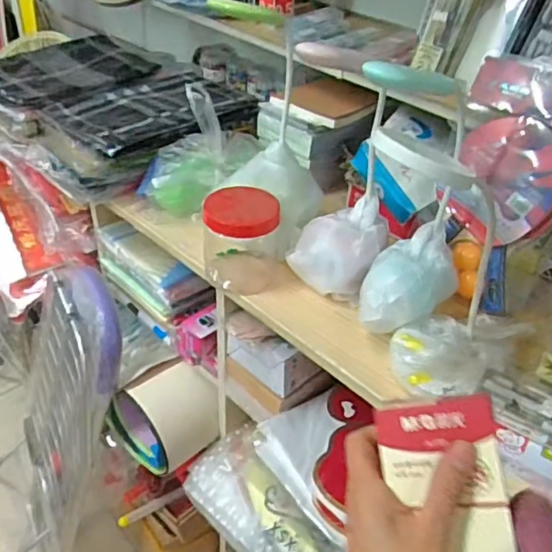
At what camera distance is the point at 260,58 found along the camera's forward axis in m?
1.324

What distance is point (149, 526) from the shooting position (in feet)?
4.445

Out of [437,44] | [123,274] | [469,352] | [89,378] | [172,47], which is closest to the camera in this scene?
[469,352]

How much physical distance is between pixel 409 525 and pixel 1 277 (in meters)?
1.148

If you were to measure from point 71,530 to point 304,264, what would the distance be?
0.835m

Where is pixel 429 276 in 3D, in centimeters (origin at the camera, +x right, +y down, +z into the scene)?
(19.1, 0.0, 71.5)

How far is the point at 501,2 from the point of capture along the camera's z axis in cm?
83.3

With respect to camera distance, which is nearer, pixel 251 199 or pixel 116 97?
pixel 251 199

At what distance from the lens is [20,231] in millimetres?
1257

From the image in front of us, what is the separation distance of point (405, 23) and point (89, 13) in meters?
1.304

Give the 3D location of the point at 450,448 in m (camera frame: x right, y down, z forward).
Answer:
(0.101, 0.100, 0.332)

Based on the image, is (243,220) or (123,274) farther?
(123,274)

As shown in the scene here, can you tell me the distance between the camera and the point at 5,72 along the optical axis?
116.8cm

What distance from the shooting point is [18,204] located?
1315 mm

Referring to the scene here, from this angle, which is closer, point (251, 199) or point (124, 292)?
point (251, 199)

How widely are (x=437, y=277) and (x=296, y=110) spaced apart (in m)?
0.401

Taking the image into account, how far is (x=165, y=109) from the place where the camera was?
41.60 inches

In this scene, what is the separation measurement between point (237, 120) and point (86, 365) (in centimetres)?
52.1

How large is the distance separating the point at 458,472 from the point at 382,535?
5.6 centimetres

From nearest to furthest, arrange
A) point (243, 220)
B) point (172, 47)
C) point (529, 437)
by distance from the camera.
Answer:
point (529, 437) → point (243, 220) → point (172, 47)

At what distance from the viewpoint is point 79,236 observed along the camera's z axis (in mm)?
1181

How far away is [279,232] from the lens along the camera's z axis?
2.704 ft

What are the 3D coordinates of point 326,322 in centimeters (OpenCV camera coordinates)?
(7.1, 6.6, 80.7)
